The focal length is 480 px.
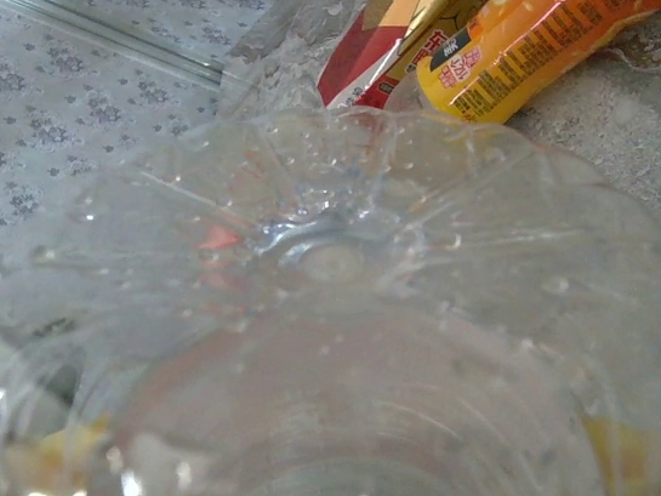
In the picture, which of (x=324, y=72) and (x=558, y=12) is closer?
(x=558, y=12)

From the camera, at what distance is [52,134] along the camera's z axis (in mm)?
689

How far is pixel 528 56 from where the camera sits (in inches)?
9.24

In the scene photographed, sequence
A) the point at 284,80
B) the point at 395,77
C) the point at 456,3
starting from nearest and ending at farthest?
the point at 456,3 → the point at 395,77 → the point at 284,80

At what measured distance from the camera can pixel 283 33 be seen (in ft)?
1.998

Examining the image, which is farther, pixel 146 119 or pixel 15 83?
pixel 146 119

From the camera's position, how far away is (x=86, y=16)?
711mm

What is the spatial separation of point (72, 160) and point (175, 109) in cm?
18.7

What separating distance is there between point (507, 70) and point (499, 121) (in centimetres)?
3.4

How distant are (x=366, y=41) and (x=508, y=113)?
116mm

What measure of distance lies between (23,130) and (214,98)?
0.302 m

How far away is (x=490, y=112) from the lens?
26.0 centimetres

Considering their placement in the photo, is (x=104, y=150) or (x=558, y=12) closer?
(x=558, y=12)

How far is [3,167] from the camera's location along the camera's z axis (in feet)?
2.130

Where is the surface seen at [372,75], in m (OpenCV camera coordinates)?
(0.029, -0.118, 0.324)

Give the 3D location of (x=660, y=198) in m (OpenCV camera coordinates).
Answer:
(0.151, -0.023, 0.213)

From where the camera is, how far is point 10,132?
0.658 meters

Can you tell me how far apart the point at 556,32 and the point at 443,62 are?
0.193ft

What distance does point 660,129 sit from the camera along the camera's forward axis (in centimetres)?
21.8

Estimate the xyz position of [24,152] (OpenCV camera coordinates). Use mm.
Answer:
(-430, -135, 666)

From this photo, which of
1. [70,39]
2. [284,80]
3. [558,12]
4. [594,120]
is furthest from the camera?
[70,39]

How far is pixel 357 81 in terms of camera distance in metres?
0.330
